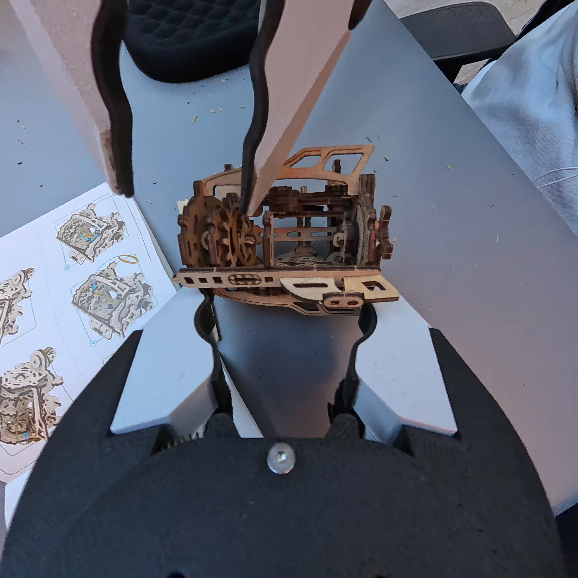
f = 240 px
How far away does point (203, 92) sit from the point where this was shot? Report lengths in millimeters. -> 198 mm
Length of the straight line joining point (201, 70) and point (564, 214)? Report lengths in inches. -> 12 in
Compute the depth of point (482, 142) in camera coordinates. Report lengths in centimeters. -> 18 cm
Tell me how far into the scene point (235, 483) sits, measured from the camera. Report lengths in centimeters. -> 5 cm
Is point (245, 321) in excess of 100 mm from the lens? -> Yes
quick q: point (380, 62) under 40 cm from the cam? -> Yes
